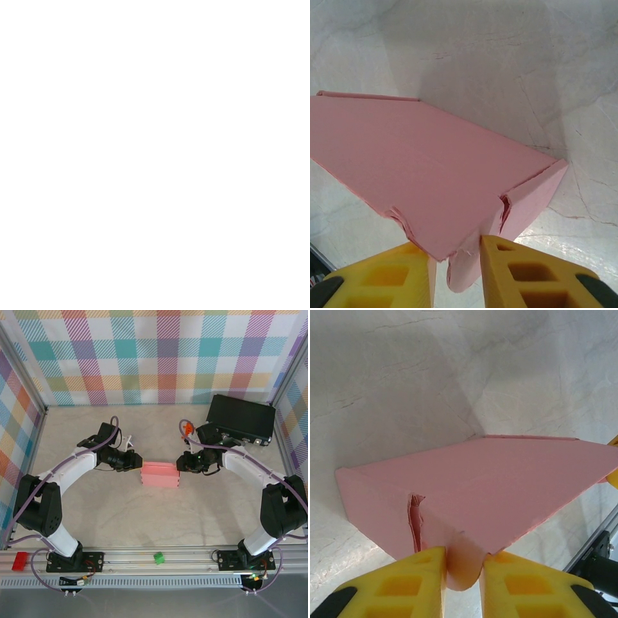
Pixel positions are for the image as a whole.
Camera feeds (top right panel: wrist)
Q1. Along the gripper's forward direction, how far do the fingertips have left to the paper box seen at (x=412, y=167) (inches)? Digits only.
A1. 1.3

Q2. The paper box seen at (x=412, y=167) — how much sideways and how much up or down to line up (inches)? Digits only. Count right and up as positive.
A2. (-0.8, 0.7)

